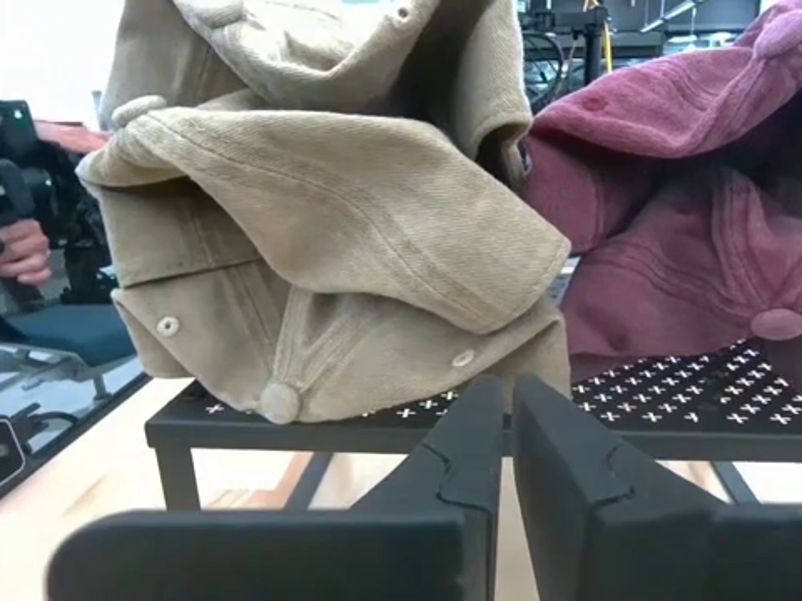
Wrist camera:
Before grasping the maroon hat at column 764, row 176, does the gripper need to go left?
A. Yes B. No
B.
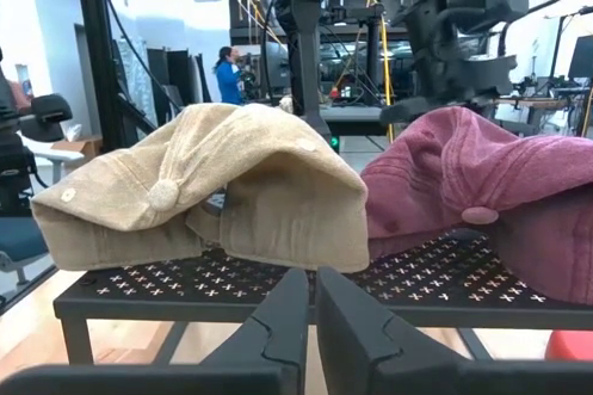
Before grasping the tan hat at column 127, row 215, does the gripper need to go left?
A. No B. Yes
B.
